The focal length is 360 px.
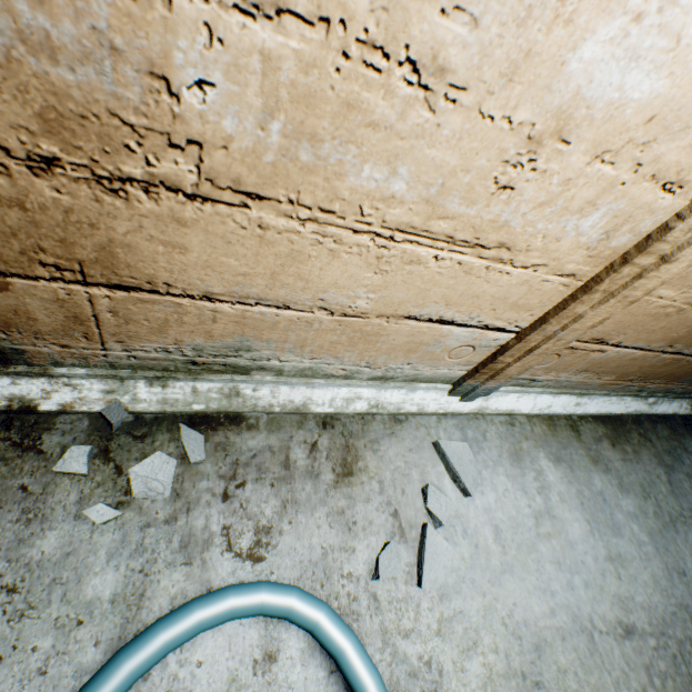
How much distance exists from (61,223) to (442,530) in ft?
5.43

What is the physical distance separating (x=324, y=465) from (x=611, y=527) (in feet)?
5.29

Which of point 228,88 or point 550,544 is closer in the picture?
point 228,88

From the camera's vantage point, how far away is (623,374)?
6.65 ft

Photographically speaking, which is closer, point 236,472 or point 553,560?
point 236,472

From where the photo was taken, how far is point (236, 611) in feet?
3.48

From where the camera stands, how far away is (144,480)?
120cm

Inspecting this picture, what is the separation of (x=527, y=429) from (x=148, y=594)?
1923mm

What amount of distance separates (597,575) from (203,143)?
231 cm

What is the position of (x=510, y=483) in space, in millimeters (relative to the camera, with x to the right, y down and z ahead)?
(831, 697, 1792)

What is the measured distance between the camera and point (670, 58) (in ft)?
2.09

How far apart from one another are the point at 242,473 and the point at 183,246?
2.94ft

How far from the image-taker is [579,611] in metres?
1.56

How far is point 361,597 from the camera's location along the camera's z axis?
128 centimetres

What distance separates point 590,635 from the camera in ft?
4.97

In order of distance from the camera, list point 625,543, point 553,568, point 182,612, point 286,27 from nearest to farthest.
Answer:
1. point 286,27
2. point 182,612
3. point 553,568
4. point 625,543

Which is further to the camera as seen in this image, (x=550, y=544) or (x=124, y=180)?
(x=550, y=544)

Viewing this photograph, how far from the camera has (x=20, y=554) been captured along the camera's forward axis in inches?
40.4

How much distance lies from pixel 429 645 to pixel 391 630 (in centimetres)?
16

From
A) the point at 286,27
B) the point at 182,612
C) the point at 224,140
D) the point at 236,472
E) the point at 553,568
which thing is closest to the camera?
the point at 286,27

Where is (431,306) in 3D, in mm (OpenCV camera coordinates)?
(284, -132, 1180)

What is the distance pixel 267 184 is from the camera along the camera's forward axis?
2.40 feet

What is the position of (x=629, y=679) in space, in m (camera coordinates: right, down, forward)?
(1.18, 1.39, 1.48)
